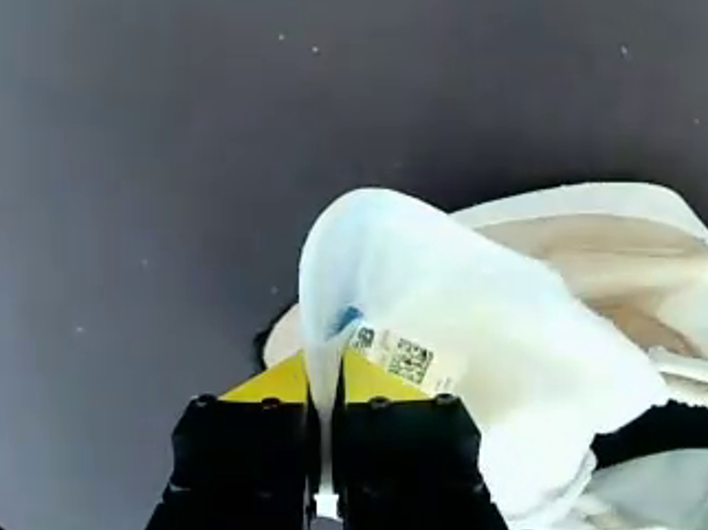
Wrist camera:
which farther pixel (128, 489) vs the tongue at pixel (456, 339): Pixel (128, 489).
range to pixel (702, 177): 0.136 meters.
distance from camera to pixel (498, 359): 0.115 meters.
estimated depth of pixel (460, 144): 0.147 meters.
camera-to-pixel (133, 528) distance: 0.254 meters.
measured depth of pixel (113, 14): 0.148 meters.
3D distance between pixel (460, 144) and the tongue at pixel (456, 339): 0.067 meters.
